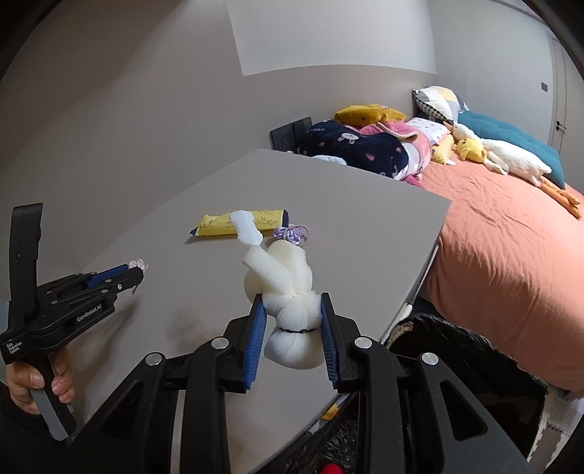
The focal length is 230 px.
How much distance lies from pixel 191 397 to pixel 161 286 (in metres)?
0.274

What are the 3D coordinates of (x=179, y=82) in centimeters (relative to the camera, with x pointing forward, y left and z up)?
(33.8, 24.5, 35.3)

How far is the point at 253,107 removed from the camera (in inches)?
19.78

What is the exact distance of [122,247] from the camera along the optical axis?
0.362m

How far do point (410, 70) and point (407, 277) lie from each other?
65.03 inches

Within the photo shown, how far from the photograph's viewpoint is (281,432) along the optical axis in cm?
13.5

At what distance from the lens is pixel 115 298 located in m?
0.137

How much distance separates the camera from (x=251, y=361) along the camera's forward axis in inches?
2.90

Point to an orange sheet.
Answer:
[510,255]

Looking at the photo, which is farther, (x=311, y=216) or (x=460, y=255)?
(x=460, y=255)

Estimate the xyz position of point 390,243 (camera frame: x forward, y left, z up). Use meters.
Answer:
(0.262, -0.122, 0.003)

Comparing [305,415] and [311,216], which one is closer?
[305,415]

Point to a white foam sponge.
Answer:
[280,269]

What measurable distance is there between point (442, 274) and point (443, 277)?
0.61 inches

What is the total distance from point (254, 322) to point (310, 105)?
2.416 ft

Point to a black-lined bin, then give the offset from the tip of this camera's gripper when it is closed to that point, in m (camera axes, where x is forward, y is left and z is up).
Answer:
[455,345], offset (0.083, -0.211, -0.095)

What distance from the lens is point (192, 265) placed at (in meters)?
0.291

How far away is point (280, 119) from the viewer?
1.908 feet

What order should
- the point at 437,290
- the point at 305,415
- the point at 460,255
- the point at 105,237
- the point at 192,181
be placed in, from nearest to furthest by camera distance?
the point at 305,415
the point at 105,237
the point at 192,181
the point at 460,255
the point at 437,290

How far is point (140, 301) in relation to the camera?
0.255m
